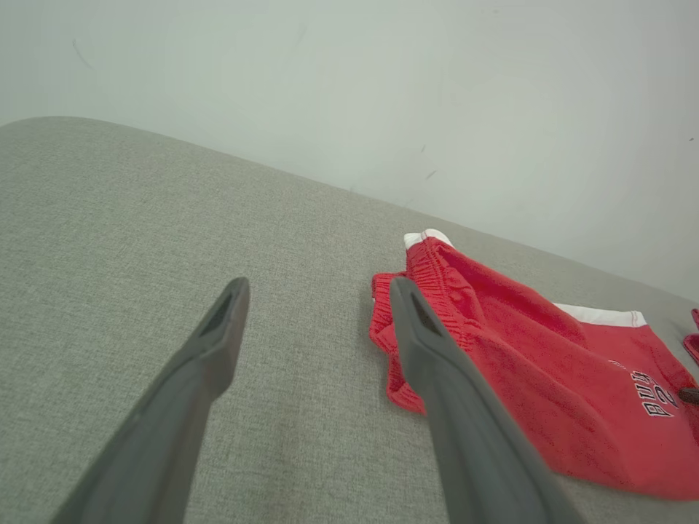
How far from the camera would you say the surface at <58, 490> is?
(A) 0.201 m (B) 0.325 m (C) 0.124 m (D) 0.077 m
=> C
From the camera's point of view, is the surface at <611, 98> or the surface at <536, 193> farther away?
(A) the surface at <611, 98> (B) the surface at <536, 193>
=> B
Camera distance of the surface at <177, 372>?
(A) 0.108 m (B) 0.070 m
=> B
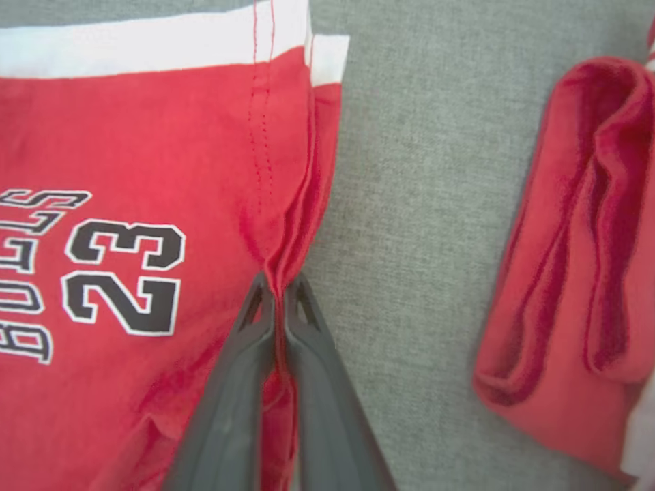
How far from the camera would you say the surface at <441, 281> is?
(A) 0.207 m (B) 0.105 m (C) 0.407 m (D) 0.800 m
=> B
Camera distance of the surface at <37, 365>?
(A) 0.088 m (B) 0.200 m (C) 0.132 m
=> A
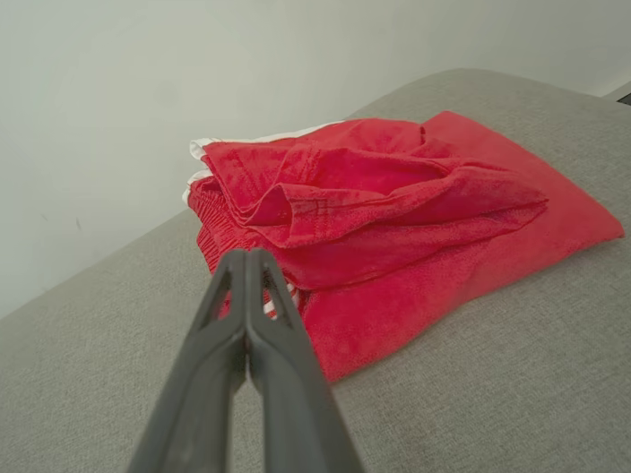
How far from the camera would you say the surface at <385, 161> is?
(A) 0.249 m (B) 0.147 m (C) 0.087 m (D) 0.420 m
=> A
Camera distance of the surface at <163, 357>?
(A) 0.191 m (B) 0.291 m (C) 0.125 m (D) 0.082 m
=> B
